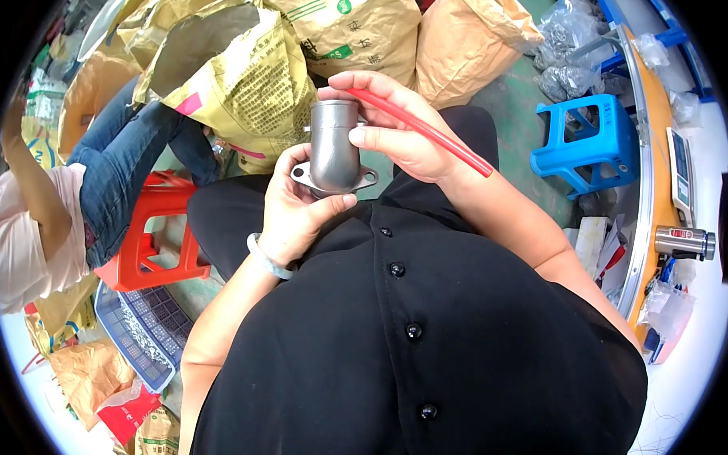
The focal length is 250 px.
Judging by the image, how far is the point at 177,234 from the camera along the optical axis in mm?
839

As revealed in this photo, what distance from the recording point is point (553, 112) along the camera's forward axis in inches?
30.10

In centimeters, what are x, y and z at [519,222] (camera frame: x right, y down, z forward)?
(16.3, -0.5, 22.0)

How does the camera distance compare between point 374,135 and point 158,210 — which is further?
point 158,210

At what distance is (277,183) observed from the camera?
23.0 centimetres

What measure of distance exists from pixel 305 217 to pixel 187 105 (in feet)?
1.242

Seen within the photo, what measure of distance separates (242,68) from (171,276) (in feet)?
2.296

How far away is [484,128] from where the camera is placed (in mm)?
408

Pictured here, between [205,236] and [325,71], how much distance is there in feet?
1.891

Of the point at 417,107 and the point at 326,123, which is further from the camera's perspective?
the point at 326,123

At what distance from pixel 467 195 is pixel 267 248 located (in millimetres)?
202

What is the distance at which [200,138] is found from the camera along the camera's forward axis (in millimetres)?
539

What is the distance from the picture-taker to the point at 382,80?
17.6 centimetres

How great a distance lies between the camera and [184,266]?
2.246ft

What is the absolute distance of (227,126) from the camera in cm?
42.8

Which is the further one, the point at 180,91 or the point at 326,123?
the point at 180,91

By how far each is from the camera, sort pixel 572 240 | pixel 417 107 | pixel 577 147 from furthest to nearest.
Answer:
pixel 572 240
pixel 577 147
pixel 417 107

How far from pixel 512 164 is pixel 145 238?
166.5cm

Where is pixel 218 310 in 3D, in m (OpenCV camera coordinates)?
(-0.161, 0.092, 0.226)

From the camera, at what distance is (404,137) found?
180mm

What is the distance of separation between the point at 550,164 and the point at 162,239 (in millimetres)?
1753

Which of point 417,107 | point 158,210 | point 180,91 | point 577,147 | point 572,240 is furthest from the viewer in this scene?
point 572,240

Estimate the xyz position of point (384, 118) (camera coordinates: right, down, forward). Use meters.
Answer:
(0.019, -0.102, 0.215)
